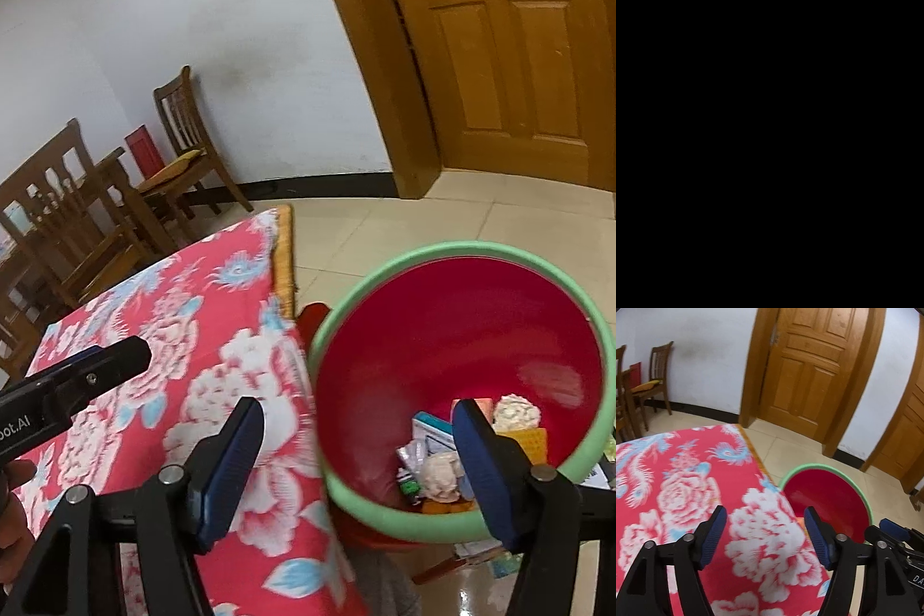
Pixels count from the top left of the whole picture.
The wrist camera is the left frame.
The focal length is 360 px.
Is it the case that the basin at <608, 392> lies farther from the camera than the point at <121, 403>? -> No.
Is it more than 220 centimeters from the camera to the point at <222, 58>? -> No.
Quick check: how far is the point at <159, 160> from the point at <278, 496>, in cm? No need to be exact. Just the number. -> 248
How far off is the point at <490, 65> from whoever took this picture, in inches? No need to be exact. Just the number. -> 38
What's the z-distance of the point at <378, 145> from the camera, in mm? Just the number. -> 1317
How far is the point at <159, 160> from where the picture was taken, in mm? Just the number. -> 2146
